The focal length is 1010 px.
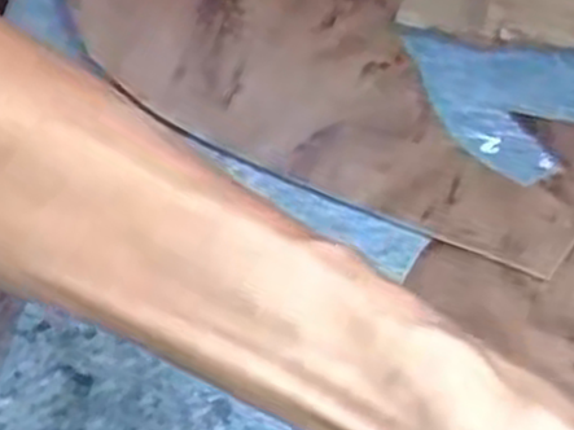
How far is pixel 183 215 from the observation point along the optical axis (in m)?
0.287

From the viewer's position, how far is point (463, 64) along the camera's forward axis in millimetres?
556

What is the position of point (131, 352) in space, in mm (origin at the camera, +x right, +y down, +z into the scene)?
(-69, 62, 454)

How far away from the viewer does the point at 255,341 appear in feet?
0.935

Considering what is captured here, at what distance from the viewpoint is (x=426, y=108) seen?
1.743 ft

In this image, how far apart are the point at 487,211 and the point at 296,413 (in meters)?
0.242

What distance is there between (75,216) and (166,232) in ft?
0.088

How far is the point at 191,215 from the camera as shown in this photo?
0.287m

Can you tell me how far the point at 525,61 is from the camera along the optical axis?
0.561 meters

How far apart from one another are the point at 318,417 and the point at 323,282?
40 mm

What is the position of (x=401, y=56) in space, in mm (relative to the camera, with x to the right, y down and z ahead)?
(60, -83, 531)

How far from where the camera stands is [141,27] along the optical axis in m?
0.540

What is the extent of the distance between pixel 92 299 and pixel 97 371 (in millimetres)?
162

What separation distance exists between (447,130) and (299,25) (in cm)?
9.5

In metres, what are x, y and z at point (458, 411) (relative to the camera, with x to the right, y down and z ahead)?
(0.045, 0.051, 0.263)

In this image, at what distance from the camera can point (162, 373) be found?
452mm

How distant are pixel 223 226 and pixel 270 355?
39 millimetres

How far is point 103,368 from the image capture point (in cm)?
45.1
